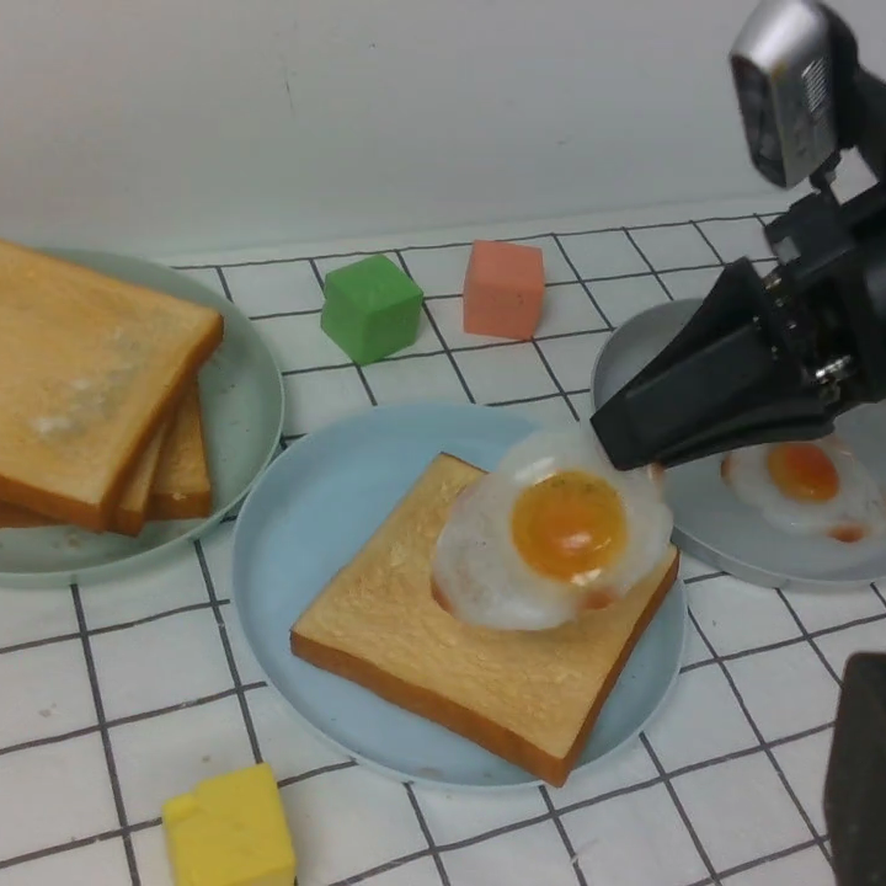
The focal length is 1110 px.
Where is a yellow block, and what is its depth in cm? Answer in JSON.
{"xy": [227, 834], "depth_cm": 34.9}
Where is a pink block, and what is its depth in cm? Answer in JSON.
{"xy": [506, 278], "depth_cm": 55.9}
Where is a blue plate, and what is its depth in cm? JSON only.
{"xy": [331, 487], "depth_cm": 48.9}
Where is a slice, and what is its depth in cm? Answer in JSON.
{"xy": [9, 385], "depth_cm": 43.2}
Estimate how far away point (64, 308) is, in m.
0.457
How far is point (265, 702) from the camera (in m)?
0.418
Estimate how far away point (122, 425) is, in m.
0.432
